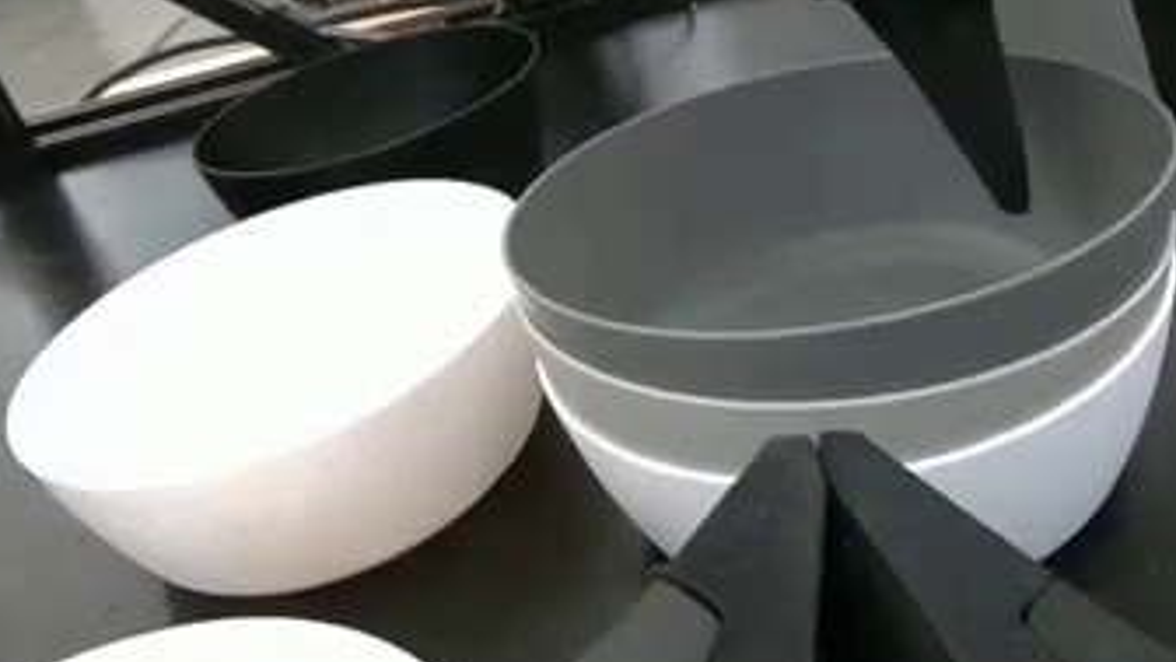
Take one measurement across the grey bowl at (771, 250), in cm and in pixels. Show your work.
True size: about 14.8 cm
Edges: (508, 236), (1170, 222)
Size in the image = sqrt((1170 - 508)^2 + (236 - 222)^2) = 662 px
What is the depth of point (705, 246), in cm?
32.8
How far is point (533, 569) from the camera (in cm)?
29.9
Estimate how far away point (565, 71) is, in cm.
64.5
